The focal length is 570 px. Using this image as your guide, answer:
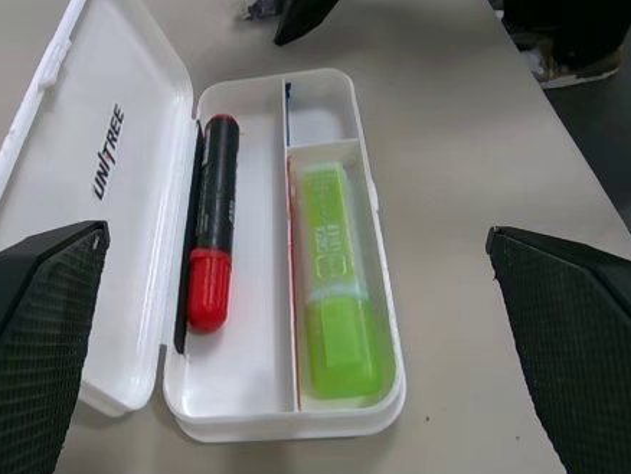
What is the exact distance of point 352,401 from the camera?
0.22 m

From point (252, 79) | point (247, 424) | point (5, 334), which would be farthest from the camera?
point (252, 79)

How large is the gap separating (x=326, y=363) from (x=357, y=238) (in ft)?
0.20

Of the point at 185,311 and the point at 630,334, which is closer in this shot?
the point at 630,334

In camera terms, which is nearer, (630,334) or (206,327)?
(630,334)

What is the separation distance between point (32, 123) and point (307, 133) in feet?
0.52

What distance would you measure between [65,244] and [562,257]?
7.3 centimetres

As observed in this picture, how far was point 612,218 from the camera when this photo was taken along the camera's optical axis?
260 millimetres

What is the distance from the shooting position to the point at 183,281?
9.56 inches

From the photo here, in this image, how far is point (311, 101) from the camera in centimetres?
31.6

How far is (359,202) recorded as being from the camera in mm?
264

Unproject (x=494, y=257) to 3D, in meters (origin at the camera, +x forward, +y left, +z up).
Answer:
(0.104, -0.031, -0.003)

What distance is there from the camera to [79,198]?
198 mm

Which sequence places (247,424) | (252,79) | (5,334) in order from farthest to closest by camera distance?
1. (252,79)
2. (247,424)
3. (5,334)

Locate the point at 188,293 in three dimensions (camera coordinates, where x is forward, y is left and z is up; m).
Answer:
(0.239, 0.054, -0.024)

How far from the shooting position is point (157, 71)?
0.942 ft

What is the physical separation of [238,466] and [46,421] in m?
0.15

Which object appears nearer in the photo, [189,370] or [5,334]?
[5,334]

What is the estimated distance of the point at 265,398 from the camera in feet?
0.73

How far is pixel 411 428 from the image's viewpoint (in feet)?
0.70

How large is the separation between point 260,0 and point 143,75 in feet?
0.43

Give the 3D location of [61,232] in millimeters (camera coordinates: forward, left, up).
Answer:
(89, 41, 1)

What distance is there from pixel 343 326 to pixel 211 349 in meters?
0.06
